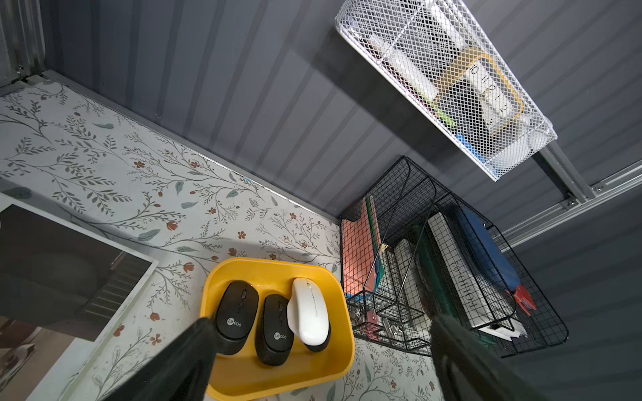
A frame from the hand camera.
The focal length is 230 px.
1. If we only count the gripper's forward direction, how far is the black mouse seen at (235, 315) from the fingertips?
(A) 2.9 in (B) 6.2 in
B
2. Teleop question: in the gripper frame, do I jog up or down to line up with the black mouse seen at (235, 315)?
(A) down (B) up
A
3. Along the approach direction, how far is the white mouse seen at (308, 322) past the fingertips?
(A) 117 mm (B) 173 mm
B
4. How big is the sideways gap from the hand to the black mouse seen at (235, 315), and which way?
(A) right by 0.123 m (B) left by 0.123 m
B
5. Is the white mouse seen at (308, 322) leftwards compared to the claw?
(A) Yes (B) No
A
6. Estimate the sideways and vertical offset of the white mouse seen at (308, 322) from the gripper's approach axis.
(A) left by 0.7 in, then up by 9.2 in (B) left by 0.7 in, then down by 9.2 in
B
